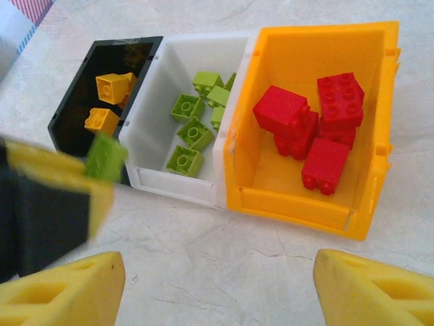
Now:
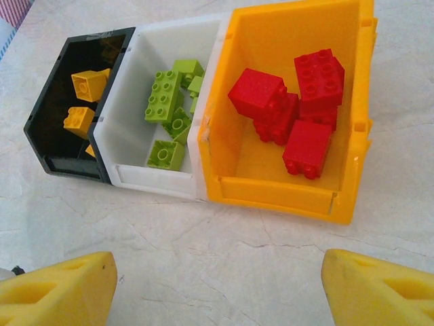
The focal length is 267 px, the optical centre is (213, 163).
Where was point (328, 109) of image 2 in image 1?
[347, 129]
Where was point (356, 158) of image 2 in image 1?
[375, 179]
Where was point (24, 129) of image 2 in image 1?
[48, 127]
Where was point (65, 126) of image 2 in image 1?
[86, 126]
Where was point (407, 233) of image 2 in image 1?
[417, 253]
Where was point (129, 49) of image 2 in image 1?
[156, 58]
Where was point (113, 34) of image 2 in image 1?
[140, 41]
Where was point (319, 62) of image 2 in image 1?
[341, 85]
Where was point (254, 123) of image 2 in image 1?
[275, 138]
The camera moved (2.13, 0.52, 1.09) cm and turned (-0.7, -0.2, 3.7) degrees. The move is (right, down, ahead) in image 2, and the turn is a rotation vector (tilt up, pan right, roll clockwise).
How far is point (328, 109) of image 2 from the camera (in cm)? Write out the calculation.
Match in image 1: (347, 129)
Lens distortion: small
Without the rotation = (347, 129) rotated by (0.7, 0.2, -3.7) degrees = (346, 117)
Parallax in x = 346 - 328 = 18 px
Pixels from centre = 346 - 213 = 133 px
Depth = (focal length * move right - pixels from centre * move ahead) / parallax = (267 * 2.13 - 133 * 1.09) / 18 = (568.71 - 144.97) / 18 = 423.74 / 18 = 23.5 cm
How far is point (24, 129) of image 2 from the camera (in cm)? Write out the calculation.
Match in image 1: (48, 127)
Lens distortion: small
Without the rotation = (48, 127) rotated by (0.7, 0.2, -3.7) degrees = (47, 134)
Parallax in x = 47 - 24 = 23 px
Pixels from centre = 47 - 213 = -166 px
Depth = (focal length * move right - pixels from centre * move ahead) / parallax = (267 * 2.13 - (-166) * 1.09) / 23 = (568.71 - (-180.94)) / 23 = 749.65 / 23 = 32.6 cm
